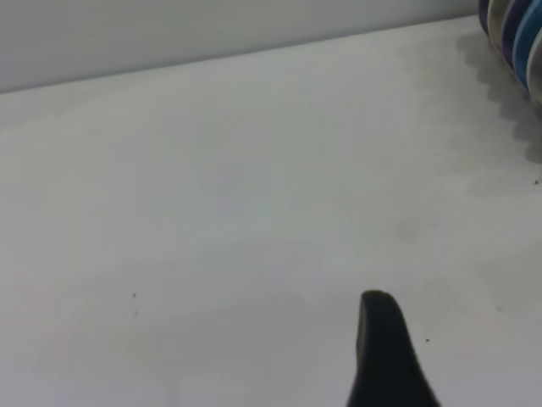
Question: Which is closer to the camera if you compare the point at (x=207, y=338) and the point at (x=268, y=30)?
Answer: the point at (x=207, y=338)

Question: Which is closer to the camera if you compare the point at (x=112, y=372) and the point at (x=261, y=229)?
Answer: the point at (x=112, y=372)

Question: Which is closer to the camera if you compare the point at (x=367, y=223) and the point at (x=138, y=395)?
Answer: the point at (x=138, y=395)

